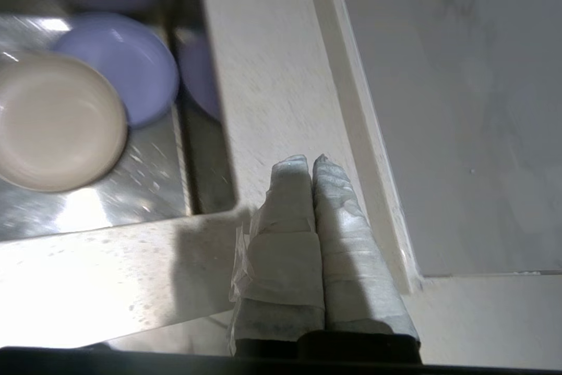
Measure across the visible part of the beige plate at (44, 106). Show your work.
Actual size ~ 21.8 cm
Edge pixels: (43, 190), (46, 53)
Size in pixels = sqrt((46 - 43)**2 + (190 - 53)**2) = 137 px
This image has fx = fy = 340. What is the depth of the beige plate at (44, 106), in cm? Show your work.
Distance from the camera = focal length * actual size / size in pixels = 340 * 21.8 / 137 = 54.1 cm
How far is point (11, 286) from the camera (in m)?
0.287
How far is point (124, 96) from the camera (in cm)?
58.9
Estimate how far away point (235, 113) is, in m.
0.423
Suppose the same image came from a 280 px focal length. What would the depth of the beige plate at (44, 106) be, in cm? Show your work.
Distance from the camera = focal length * actual size / size in pixels = 280 * 21.8 / 137 = 44.6 cm
